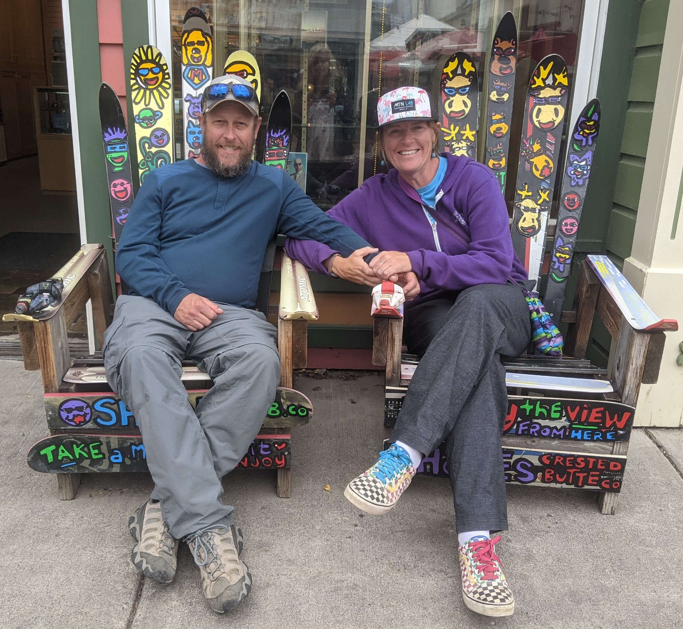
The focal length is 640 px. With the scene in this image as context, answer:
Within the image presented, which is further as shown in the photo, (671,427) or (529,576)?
(671,427)

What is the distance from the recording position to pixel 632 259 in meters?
2.56

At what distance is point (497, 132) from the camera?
259cm

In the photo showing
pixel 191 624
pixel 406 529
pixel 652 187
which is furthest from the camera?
pixel 652 187

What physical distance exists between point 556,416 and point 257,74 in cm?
173

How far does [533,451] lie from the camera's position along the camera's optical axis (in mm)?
1994

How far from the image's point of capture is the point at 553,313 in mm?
2588

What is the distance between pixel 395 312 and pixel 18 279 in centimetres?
297

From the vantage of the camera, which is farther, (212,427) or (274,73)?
(274,73)

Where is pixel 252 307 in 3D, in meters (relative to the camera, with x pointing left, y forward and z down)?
(0.32, 2.28, -0.03)

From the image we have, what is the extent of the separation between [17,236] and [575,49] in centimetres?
421

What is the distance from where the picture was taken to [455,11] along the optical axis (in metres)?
2.70

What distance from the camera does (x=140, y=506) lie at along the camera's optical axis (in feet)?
6.64

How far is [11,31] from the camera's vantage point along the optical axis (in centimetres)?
918

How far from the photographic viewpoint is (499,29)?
2.50 metres

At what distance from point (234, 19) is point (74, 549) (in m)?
2.09

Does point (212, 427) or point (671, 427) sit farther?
point (671, 427)

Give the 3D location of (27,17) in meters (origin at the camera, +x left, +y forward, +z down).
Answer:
(4.73, 9.62, -4.47)

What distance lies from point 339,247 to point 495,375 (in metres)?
0.72

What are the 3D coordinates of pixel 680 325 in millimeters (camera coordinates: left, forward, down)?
(-1309, 2471, 43)

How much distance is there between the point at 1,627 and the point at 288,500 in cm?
86

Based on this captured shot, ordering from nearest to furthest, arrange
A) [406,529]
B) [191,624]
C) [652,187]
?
[191,624] → [406,529] → [652,187]

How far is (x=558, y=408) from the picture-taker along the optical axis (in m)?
1.97
